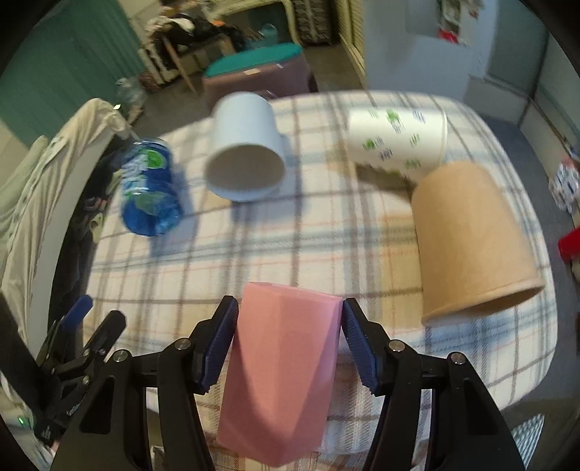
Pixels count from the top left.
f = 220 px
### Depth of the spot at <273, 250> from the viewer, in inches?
About 7.3 in.

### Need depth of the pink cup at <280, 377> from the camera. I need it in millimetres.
About 86 mm.

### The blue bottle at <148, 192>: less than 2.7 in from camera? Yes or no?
No.

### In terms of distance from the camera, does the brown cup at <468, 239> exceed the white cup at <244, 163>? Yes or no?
No.

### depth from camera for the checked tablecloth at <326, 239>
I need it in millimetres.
About 179 mm.

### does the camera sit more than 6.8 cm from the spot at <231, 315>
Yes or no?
Yes.

